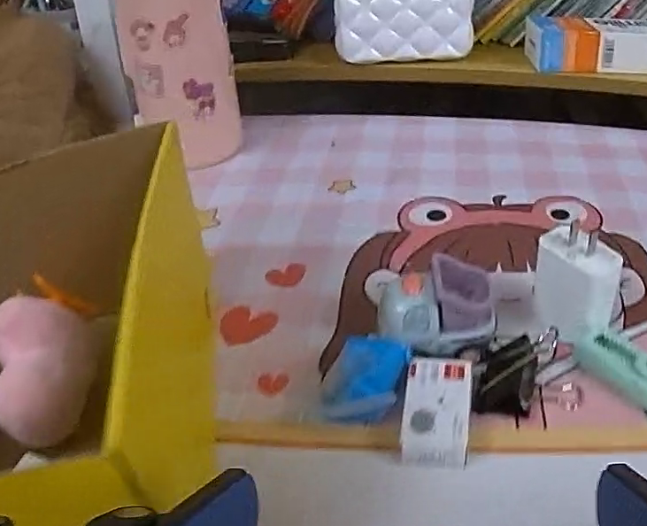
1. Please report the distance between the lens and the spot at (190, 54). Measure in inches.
Roughly 19.2 in
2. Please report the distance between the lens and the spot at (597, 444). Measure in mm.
Roughly 282 mm
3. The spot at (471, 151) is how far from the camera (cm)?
Roughly 52.3 cm
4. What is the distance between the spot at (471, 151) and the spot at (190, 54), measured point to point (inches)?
Roughly 9.3 in
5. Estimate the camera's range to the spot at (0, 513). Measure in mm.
Roughly 170 mm
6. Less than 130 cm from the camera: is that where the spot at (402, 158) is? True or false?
True
